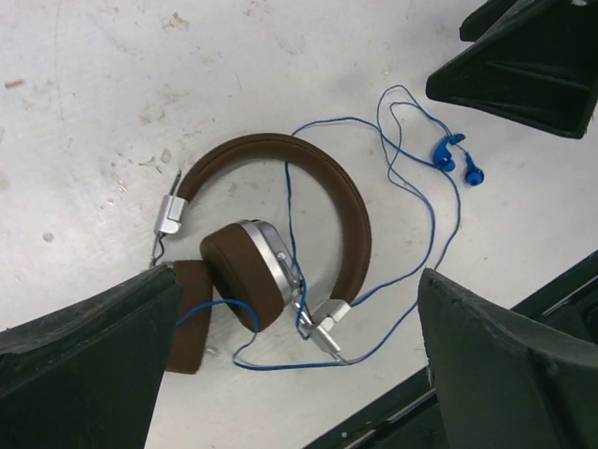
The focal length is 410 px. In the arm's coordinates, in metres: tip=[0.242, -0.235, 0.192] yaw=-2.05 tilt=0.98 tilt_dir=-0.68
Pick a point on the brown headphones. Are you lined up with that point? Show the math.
Brown headphones: pixel (245, 264)
Where the gripper would land if lowered straight down: (250, 265)
Gap right in the picture ≈ -0.003 m
Gap up in the picture ≈ 0.000 m
Picture right, in the arm's axes = (cos(yaw), sin(yaw)) = (cos(-2.05), sin(-2.05)) = (-0.461, -0.887)
Picture up, in the arm's axes = (-sin(yaw), cos(yaw)) = (0.887, -0.461)
Move = gap right · picture right + gap up · picture up = -0.003 · (-0.461, -0.887) + 0.000 · (0.887, -0.461) = (0.001, 0.003) m
Target = tip + move = (0.242, -0.235) + (0.001, 0.003) = (0.243, -0.232) m
Length of the move = √(0.001² + 0.003²) = 0.003 m
Lined up (within 0.02 m)? 0.003 < 0.02, so yes
